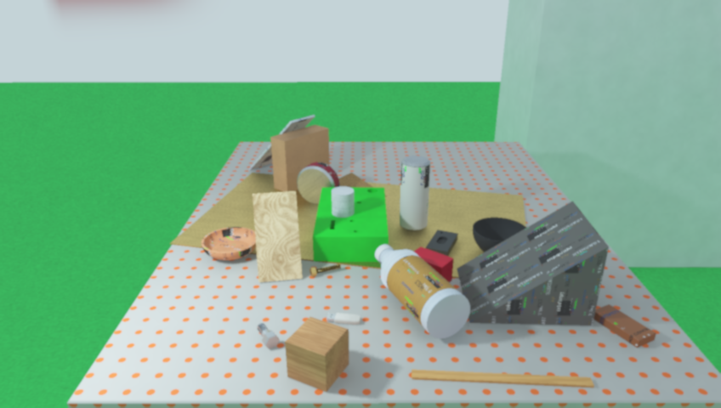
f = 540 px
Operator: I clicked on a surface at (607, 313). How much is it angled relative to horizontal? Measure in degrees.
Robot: 1
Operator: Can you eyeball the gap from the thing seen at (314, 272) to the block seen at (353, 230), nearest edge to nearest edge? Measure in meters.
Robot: 0.02
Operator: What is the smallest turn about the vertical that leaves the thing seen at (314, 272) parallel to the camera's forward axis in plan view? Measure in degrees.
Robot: 67
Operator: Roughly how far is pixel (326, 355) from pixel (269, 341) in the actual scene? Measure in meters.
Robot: 0.12
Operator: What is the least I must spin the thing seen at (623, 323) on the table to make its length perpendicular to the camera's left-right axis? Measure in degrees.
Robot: 28
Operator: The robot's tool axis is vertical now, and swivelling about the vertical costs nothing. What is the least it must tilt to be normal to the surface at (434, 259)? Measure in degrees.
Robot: 1
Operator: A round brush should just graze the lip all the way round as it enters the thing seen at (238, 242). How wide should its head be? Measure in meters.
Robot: 0.09
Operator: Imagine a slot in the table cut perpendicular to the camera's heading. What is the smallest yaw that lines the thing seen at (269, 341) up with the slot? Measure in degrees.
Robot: 58
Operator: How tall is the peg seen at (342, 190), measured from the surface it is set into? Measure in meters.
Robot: 0.04
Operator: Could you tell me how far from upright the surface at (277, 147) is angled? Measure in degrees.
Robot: 0
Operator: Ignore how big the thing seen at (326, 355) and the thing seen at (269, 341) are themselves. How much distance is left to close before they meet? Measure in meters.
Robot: 0.04
